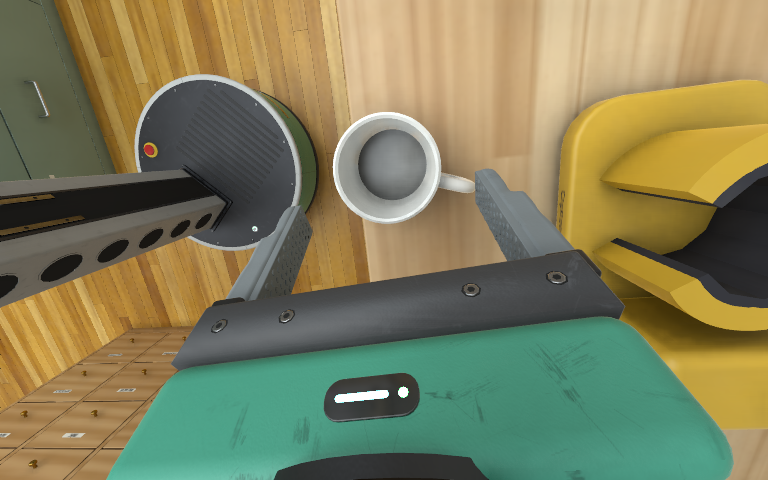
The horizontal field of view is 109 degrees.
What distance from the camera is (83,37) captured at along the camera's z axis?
1.090 m

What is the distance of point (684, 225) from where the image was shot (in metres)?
0.262

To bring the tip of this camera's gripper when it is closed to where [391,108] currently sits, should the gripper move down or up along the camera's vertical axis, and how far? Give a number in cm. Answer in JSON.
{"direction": "up", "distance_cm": 11.0}

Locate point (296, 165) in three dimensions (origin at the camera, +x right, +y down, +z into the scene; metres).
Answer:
(-0.286, -0.244, 0.909)

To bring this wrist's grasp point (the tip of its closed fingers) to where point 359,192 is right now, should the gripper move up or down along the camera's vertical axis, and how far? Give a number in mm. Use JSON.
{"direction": "up", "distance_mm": 23}

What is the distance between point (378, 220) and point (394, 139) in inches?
4.42

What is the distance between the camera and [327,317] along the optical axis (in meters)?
0.074

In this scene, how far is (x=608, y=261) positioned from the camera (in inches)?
10.03

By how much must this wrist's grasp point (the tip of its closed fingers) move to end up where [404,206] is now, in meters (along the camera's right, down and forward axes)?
(0.016, -0.009, 0.086)

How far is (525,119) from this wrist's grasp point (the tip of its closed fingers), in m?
0.200

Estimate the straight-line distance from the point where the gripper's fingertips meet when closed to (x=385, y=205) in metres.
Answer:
0.106

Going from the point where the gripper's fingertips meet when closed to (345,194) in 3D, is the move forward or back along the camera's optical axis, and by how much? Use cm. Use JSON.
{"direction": "forward", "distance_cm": 4.9}

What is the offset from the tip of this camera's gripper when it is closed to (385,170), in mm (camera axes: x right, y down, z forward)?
(-1, -52, 130)

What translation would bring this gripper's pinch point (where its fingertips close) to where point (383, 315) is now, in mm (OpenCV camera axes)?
(-2, 41, -93)

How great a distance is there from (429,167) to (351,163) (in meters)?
0.072

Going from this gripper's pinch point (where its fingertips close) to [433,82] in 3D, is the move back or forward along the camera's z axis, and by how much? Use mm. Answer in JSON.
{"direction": "forward", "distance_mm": 106}

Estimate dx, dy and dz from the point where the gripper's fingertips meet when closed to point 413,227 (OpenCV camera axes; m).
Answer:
(0.031, 0.007, 0.150)

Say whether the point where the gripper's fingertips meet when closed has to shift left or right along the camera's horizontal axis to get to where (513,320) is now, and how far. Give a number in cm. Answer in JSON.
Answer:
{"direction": "right", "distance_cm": 2.6}

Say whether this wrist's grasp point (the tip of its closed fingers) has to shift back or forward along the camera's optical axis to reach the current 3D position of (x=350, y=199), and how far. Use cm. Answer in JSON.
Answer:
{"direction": "forward", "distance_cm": 5.4}

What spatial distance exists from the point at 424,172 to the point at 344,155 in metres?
0.103
